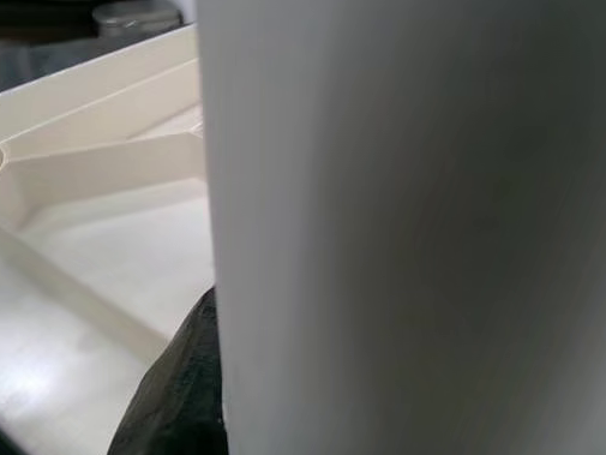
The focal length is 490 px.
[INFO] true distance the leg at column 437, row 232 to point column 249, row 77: 2.6 centimetres
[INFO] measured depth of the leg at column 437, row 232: 5.1 centimetres
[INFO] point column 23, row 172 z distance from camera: 19.0 centimetres
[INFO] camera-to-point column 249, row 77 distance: 5.3 centimetres
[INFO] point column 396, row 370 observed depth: 5.8 centimetres
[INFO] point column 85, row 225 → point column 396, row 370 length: 16.4 centimetres
